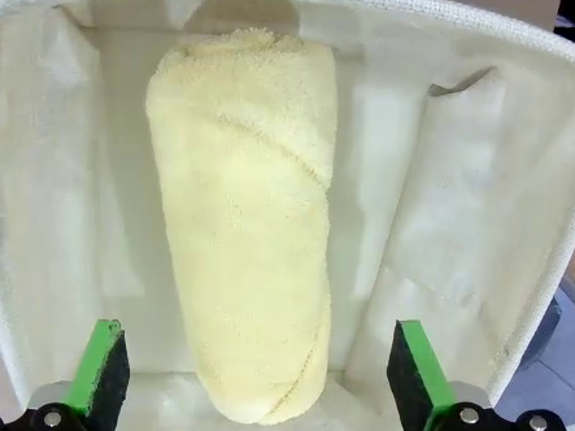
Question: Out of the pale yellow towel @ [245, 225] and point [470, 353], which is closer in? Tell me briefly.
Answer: The pale yellow towel @ [245, 225], by the look of it.

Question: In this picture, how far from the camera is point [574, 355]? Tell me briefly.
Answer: 155.6 cm, roughly.

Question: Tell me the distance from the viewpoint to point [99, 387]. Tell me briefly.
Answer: 10.5 cm, roughly.

